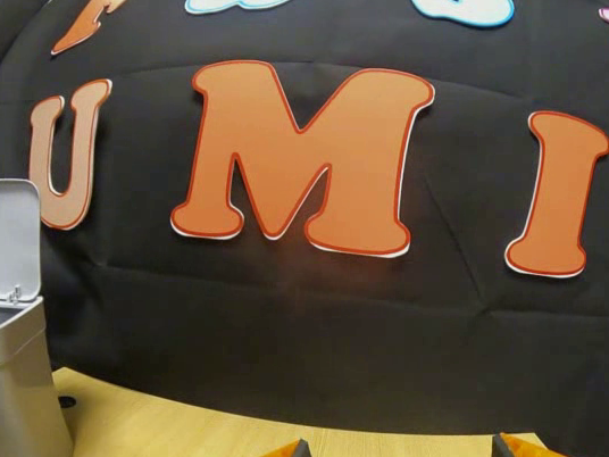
> What's the distance from my viewpoint to the point at x=405, y=277? Reply in plain English.
The z-distance from the camera to the point at x=405, y=277 is 505 millimetres.
> does the point at x=544, y=182 exceed 190 millimetres in distance from the camera
Write 1 for yes and 0 for no.
1
> What distance is there between the point at x=405, y=277 and the point at x=544, y=182? Reply in plain English.
Taking depth into account, the point at x=405, y=277 and the point at x=544, y=182 are 273 millimetres apart.
